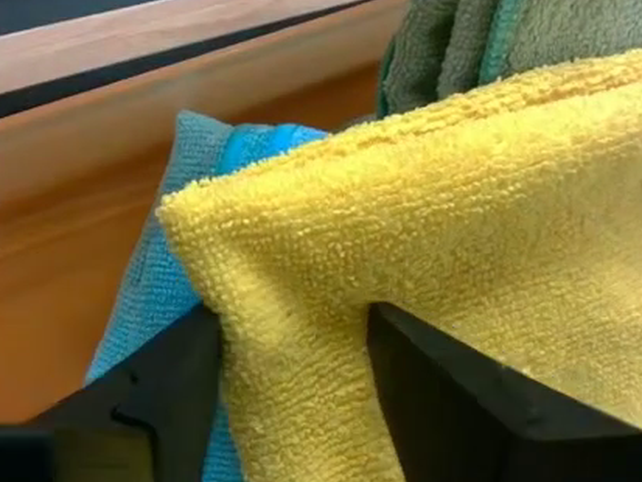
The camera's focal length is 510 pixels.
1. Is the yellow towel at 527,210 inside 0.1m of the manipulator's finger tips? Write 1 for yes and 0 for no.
1
